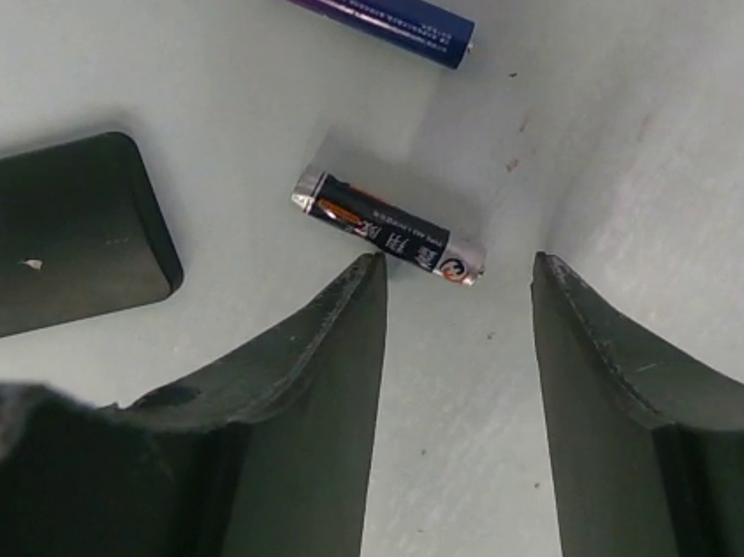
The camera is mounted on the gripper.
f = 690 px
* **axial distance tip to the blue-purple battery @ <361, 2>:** 2.8 cm.
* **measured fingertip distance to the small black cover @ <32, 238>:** 8.9 cm.
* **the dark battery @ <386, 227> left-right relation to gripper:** Left.
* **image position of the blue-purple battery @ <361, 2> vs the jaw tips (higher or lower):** Higher.
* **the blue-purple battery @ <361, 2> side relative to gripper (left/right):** Left.
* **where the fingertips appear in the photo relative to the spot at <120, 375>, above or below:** Above.
